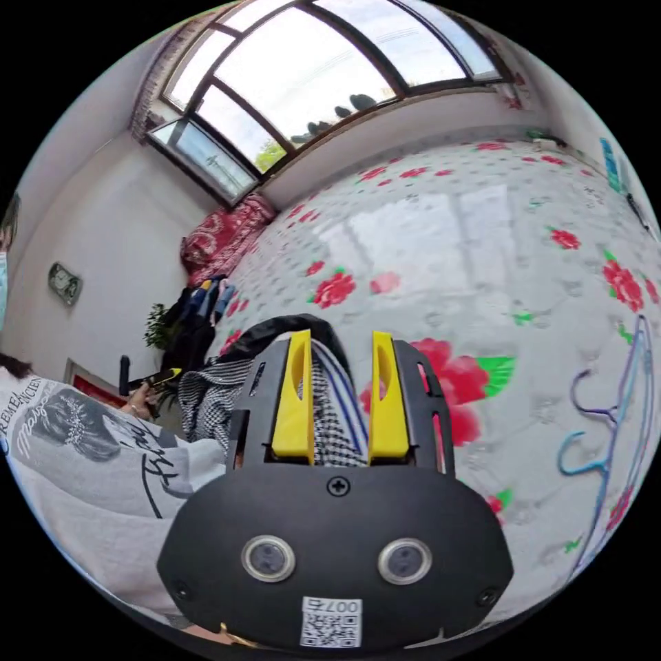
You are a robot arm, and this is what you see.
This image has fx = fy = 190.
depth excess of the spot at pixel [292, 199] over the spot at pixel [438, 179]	1086 millimetres
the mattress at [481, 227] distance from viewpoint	314 millimetres
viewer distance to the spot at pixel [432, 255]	365 millimetres
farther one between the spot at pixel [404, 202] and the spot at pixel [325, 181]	The spot at pixel [325, 181]
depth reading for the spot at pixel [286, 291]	663 millimetres
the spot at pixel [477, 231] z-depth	317 millimetres
